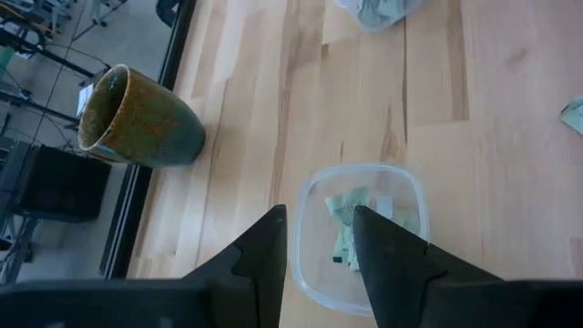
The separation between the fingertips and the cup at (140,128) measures 25.3 cm.
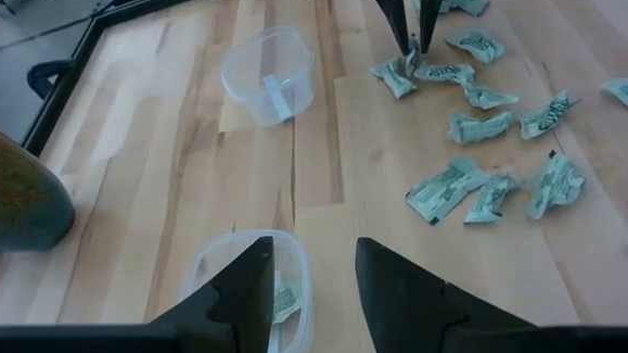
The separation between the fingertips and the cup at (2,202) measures 31.2 cm.
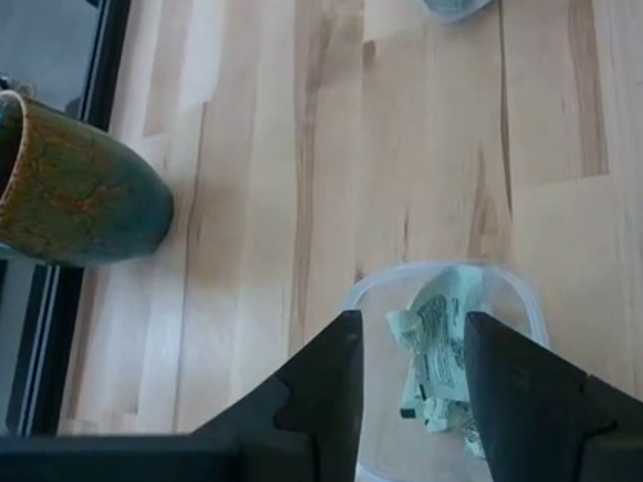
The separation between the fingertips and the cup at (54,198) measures 25.7 cm.
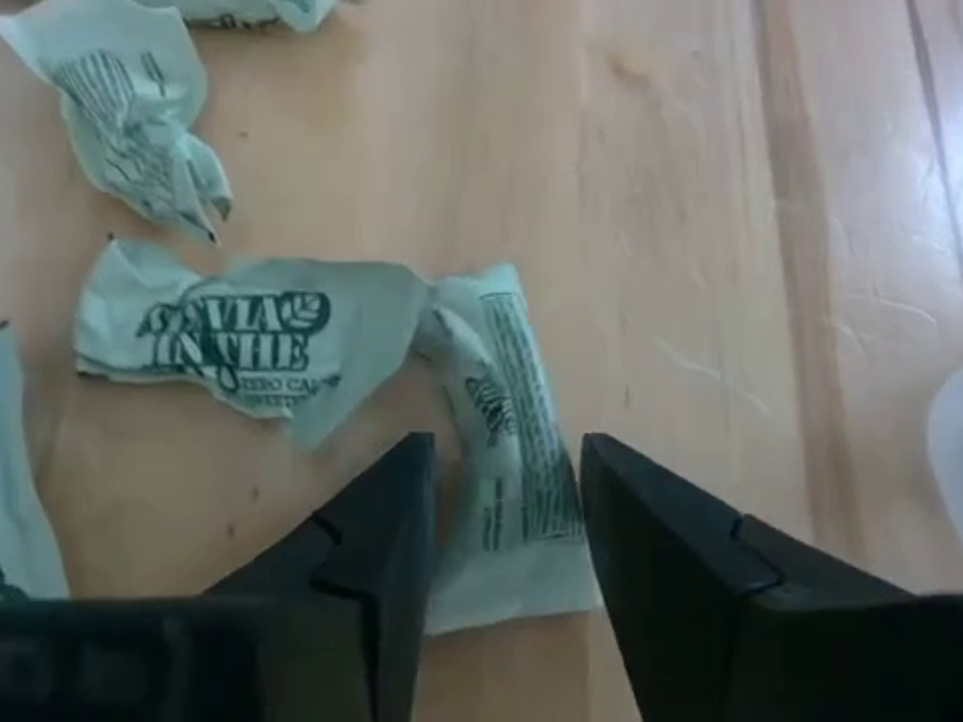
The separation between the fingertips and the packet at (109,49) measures 9.9 cm.
